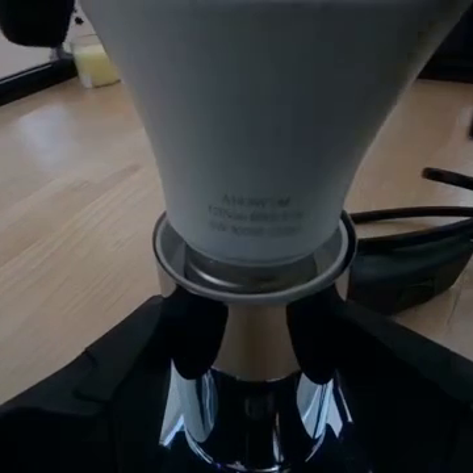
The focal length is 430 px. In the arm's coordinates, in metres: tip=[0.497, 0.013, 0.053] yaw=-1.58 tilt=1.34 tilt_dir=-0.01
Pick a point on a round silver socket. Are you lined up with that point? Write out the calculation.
Round silver socket: pixel (255, 292)
Where the gripper would land if it went straight down: (242, 429)
Offset right in the picture ≈ -0.002 m
Offset up in the picture ≈ -0.022 m (measured parallel to the ground, though from here the point appears above the landing spot)
Picture right, in the arm's axes = (cos(yaw), sin(yaw)) = (cos(-1.58), sin(-1.58)) = (-0.009, -1.000)
Picture up, in the arm's axes = (-sin(yaw), cos(yaw)) = (1.000, -0.009)
Move = offset right × picture right + offset up × picture up = -0.002 × (-0.009, -1.000) + (-0.022) × (1.000, -0.009) = (-0.022, 0.002) m
Goal = tip + move = (0.497, 0.013) + (-0.022, 0.002) = (0.475, 0.015) m
Length of the move = √((-0.022)² + 0.002²) = 0.022 m
Lined up (within 0.02 m)? 0.022 ≥ 0.02, so no
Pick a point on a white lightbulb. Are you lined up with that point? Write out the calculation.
White lightbulb: pixel (246, 118)
Where the gripper would land if it went straight down: (242, 429)
Offset right in the picture ≈ -0.005 m
Offset up in the picture ≈ -0.029 m (measured parallel to the ground, though from here the point appears above the landing spot)
Picture right, in the arm's axes = (cos(yaw), sin(yaw)) = (cos(-1.58), sin(-1.58)) = (-0.009, -1.000)
Picture up, in the arm's axes = (-sin(yaw), cos(yaw)) = (1.000, -0.009)
Move = offset right × picture right + offset up × picture up = -0.005 × (-0.009, -1.000) + (-0.029) × (1.000, -0.009) = (-0.029, 0.005) m
Goal = tip + move = (0.497, 0.013) + (-0.029, 0.005) = (0.468, 0.018) m
Length of the move = √((-0.029)² + 0.005²) = 0.029 m
Lined up (within 0.02 m)? 0.029 ≥ 0.02, so no
